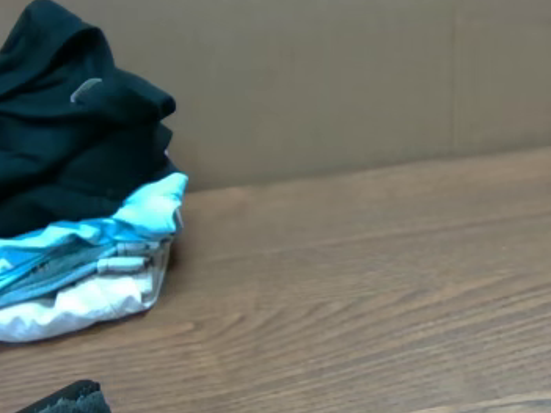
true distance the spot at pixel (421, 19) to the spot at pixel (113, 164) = 362 millimeters
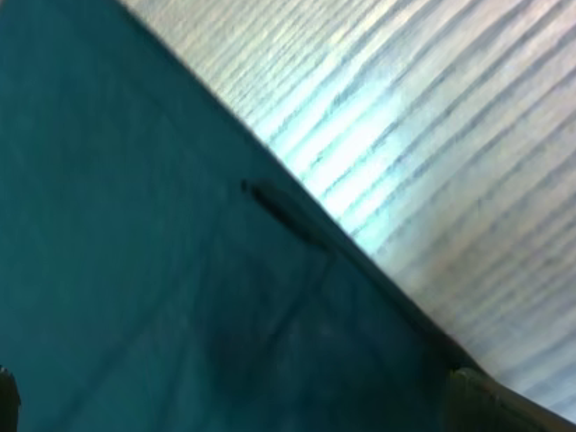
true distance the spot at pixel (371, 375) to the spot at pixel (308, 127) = 100 millimeters
